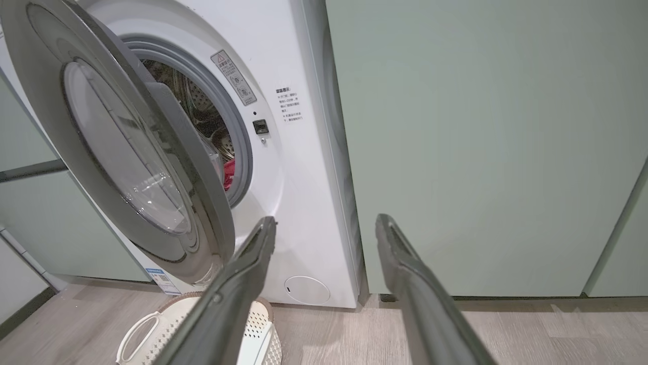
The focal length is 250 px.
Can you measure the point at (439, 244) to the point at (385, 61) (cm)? about 32.9 cm
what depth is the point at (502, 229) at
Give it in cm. about 41.0 cm
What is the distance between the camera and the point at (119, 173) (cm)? about 51.2 cm
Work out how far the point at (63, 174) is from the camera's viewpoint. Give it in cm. about 55.2 cm
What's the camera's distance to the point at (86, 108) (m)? about 0.436 m
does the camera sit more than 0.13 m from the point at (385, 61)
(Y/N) Y
